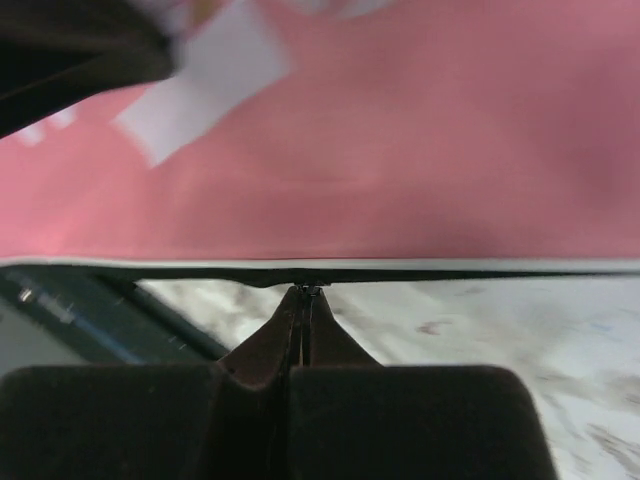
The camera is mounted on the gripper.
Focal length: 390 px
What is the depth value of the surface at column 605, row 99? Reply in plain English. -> 9.9 centimetres.
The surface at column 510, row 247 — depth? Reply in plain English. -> Roughly 12.1 centimetres.
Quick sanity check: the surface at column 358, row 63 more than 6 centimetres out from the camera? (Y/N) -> Y
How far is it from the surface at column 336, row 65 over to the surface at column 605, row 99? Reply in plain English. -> About 7.2 centimetres apart.
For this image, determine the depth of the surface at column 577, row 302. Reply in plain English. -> Somewhere near 14.1 centimetres.
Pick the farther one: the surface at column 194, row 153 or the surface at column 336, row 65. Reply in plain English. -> The surface at column 194, row 153 is the farther one.
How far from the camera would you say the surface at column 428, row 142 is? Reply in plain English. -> It's about 11.5 centimetres away.
